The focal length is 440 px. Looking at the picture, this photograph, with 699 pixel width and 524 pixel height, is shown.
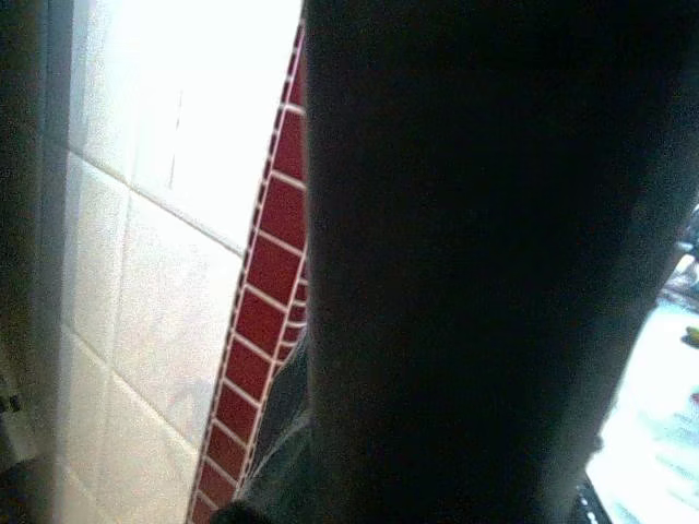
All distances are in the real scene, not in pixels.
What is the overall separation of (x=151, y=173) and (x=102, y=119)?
0.292 ft

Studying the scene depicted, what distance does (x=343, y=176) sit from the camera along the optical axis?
6.2 centimetres

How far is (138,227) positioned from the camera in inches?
16.90

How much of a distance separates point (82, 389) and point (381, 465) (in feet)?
2.005

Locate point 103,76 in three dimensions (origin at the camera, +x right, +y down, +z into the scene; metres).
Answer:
(-0.234, -0.175, 0.419)

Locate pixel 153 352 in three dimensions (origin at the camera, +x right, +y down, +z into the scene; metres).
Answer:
(-0.200, 0.093, 0.452)

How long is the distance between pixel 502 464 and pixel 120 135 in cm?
45.3

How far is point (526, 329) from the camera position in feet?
0.212

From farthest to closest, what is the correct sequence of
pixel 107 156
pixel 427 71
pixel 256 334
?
pixel 107 156 → pixel 256 334 → pixel 427 71

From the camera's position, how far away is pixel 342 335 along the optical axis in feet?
0.219

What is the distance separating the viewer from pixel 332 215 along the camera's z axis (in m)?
0.064

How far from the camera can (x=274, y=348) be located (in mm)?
345

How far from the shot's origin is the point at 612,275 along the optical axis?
0.055 metres

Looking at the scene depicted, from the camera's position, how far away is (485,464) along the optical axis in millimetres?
67

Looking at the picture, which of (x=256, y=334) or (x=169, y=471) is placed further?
(x=169, y=471)

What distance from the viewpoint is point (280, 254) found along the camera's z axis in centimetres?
32.7

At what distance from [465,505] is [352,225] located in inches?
1.77

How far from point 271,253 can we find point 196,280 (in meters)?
0.103

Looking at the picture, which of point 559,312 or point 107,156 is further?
point 107,156

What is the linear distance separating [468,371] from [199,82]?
35.4 centimetres

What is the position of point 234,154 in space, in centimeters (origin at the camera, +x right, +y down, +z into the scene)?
(-8.9, -8.2, 34.2)

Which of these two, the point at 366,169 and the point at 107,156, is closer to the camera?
the point at 366,169

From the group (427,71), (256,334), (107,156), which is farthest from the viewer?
(107,156)
